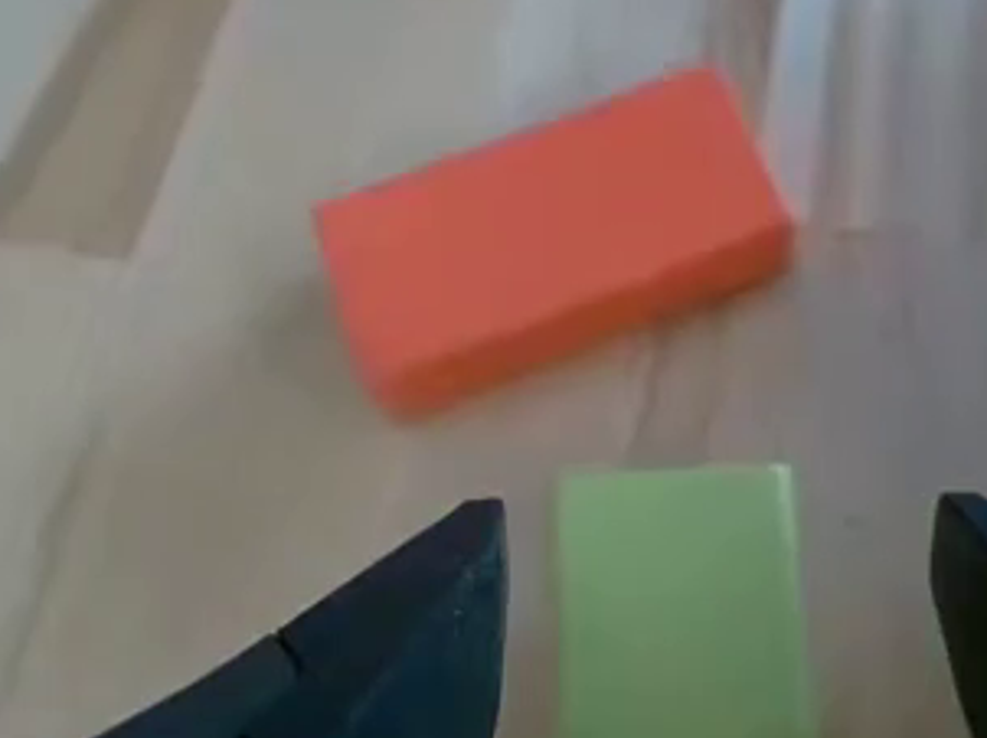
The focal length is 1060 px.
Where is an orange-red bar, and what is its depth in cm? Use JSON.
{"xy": [557, 240], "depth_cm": 14.2}
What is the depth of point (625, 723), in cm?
11.6
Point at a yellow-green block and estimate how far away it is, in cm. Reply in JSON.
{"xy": [687, 631], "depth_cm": 11.9}
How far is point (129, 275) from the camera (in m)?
0.16
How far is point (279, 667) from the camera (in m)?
0.07
